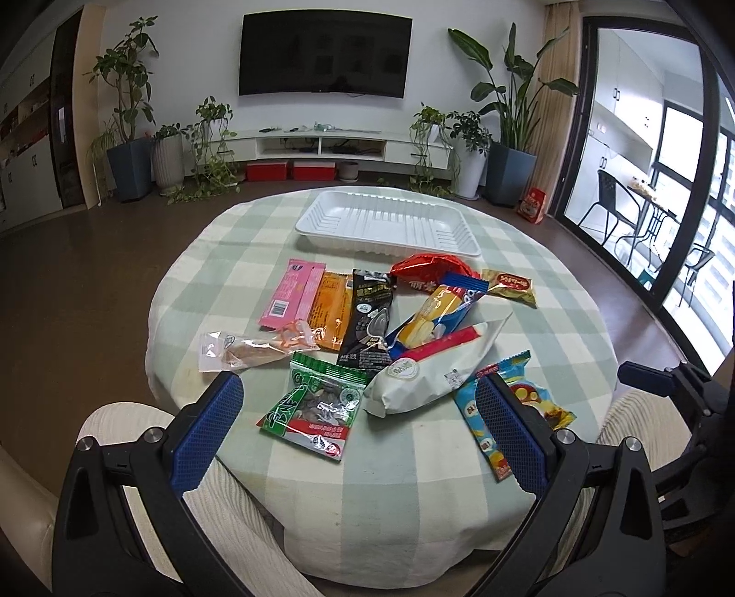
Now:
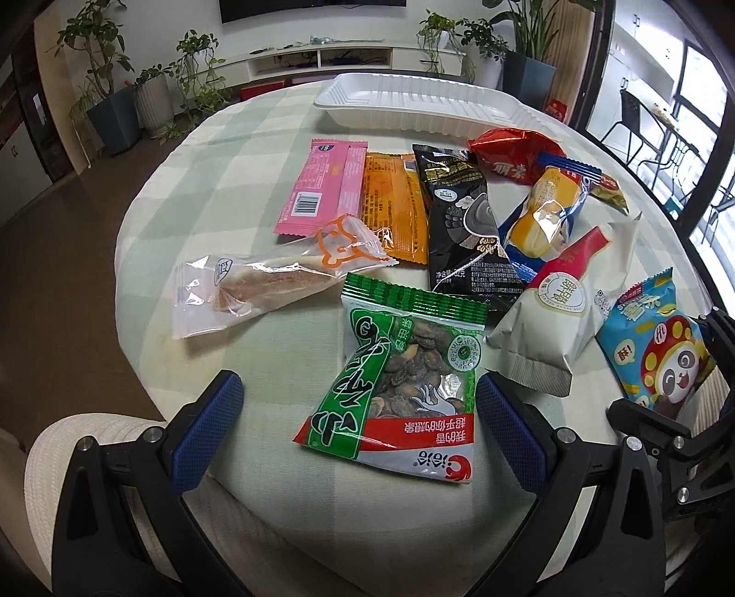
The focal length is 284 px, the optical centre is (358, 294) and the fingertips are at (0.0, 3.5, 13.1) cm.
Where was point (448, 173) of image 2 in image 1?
[370, 292]
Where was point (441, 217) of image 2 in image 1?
[355, 323]
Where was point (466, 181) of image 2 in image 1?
[379, 298]
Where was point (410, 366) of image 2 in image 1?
[318, 399]
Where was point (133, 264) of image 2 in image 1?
[168, 324]
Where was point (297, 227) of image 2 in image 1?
[271, 322]
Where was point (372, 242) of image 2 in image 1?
[309, 336]
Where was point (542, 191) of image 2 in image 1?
[427, 305]
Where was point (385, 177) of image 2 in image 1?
[329, 294]
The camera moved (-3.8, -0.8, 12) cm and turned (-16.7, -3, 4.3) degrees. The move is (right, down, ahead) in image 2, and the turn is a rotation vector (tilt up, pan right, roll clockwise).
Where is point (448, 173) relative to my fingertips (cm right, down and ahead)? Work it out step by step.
Same point in image 1: (370, 292)
Lens distortion: too large to triangulate
Depth by eye ~ 18.2 cm
Right of the camera ~ 6.4 cm
Down from the camera ~ -8.6 cm
Offset = (right, down, depth) - fingertips = (6.4, -8.6, 18.2) - (0.0, 3.5, 13.1) = (6.4, -12.1, 5.1) cm
If I closed now, would that point be between the fingertips? no
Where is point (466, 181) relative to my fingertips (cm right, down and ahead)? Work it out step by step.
Same point in image 1: (379, 298)
Lens distortion: too large to triangulate
Depth by eye ~ 17.5 cm
Right of the camera ~ 7.4 cm
Down from the camera ~ -7.8 cm
Offset = (right, down, depth) - fingertips = (7.4, -7.8, 17.5) - (0.0, 3.5, 13.1) = (7.4, -11.3, 4.4) cm
If I closed now, would that point be between the fingertips? no
